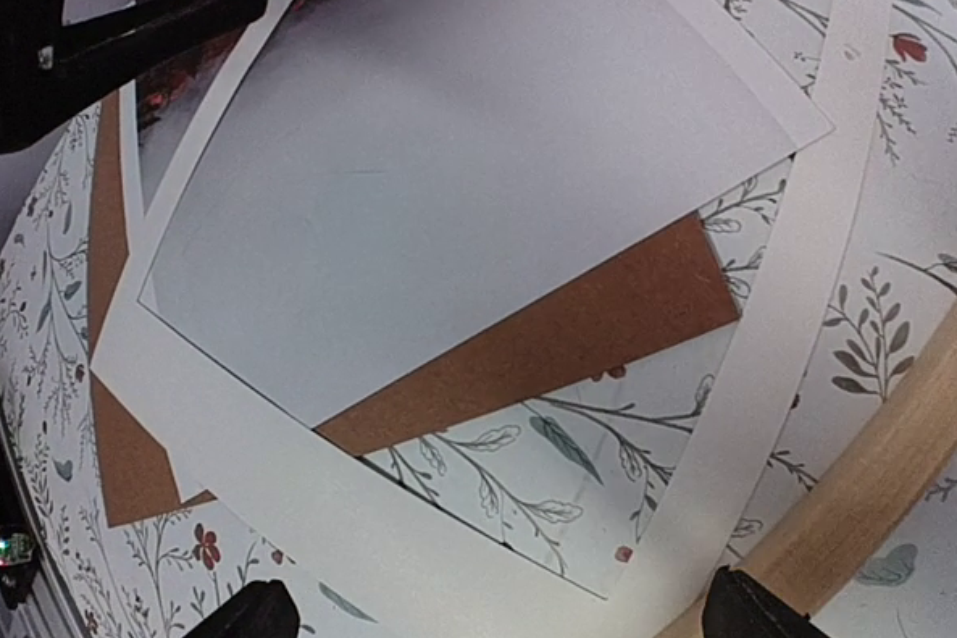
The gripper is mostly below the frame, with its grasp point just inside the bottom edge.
[request] How far do the arm's fingertips sit from the wood strip at (806, 559) (cm)? A rough figure will do. Say it as you would aloud.
[reply] eight centimetres
